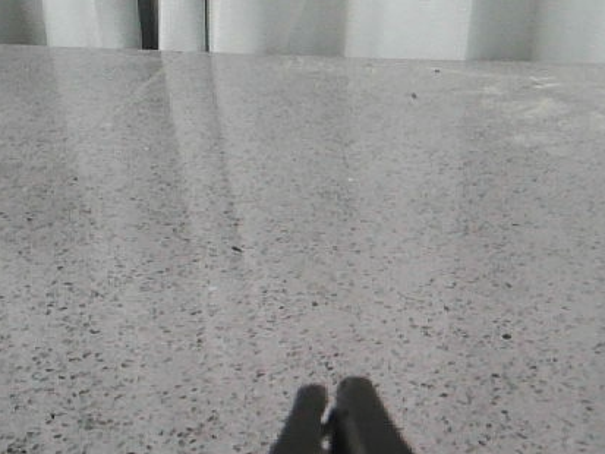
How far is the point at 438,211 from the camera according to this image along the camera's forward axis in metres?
0.363

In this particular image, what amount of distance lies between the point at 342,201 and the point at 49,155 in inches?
7.12

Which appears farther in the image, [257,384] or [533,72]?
[533,72]

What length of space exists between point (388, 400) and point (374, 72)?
16.04 inches

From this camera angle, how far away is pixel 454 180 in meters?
0.397

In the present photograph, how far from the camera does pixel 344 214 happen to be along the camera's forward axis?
0.360 meters

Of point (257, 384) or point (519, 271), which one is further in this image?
point (519, 271)

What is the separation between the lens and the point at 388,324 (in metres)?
0.275

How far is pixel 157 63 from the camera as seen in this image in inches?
24.34

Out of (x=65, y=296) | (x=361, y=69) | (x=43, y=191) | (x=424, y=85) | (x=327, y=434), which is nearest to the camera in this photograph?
(x=327, y=434)

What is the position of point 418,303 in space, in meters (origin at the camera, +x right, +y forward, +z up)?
(0.046, 0.287, -0.031)

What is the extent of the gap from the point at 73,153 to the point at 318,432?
37.7 centimetres

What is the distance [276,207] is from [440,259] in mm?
94

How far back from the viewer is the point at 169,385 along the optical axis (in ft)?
0.800

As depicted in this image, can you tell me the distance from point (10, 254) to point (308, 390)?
255 mm

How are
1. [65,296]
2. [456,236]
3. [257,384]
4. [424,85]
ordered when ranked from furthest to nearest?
1. [424,85]
2. [456,236]
3. [65,296]
4. [257,384]

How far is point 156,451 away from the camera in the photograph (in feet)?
0.712

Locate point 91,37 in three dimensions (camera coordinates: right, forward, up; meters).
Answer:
(-0.189, 0.662, 0.170)

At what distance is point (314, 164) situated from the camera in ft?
1.377

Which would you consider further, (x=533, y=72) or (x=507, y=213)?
(x=533, y=72)

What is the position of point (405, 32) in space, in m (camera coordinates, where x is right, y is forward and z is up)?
(0.090, 0.632, 0.170)

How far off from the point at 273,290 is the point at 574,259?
0.135m

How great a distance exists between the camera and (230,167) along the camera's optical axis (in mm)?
416
